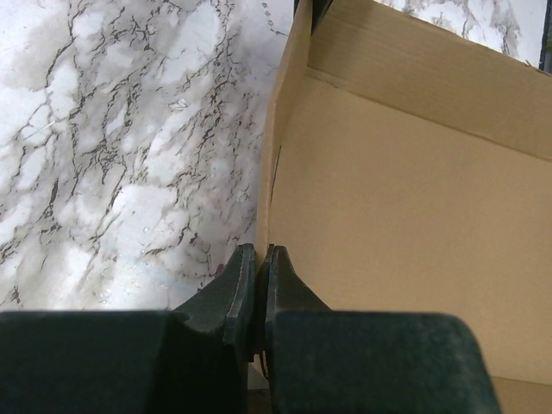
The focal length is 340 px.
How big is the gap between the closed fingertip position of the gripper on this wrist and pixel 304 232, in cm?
6.2

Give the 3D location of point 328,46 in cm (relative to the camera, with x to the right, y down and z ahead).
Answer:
(3.4, -11.3, 23.0)

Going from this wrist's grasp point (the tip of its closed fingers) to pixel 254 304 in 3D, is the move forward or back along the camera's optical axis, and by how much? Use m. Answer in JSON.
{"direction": "back", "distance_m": 0.043}

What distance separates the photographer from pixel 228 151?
0.694 feet

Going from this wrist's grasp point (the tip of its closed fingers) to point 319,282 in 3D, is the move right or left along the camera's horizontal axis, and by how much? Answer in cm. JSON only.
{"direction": "right", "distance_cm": 3.1}

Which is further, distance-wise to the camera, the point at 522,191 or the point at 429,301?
the point at 522,191

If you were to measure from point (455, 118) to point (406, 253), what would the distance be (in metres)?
0.121

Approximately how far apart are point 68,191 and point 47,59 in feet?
0.261

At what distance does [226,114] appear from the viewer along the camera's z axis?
0.714 feet

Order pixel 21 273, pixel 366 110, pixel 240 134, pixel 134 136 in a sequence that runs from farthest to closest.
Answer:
pixel 366 110, pixel 240 134, pixel 134 136, pixel 21 273

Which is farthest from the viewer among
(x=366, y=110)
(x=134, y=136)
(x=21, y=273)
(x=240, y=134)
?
(x=366, y=110)

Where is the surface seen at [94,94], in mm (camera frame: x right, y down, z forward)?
(-106, -67, 193)

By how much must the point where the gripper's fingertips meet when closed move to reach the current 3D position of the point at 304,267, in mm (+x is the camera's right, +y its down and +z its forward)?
(22, 15, 51)

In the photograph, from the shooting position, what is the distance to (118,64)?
203 millimetres

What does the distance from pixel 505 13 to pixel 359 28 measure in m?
0.259

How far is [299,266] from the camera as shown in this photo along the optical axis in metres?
0.200

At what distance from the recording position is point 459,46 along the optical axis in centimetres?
22.4

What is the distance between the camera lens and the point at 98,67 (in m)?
0.198

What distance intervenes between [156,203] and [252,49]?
0.131 meters

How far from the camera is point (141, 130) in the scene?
0.645 feet

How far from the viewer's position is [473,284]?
9.06 inches

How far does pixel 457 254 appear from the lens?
0.234 metres

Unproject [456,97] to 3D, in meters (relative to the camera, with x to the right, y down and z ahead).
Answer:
(0.133, -0.085, 0.250)

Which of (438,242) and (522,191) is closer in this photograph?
(438,242)

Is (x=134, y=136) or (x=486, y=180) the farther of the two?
(x=486, y=180)

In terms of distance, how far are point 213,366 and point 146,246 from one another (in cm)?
14.2
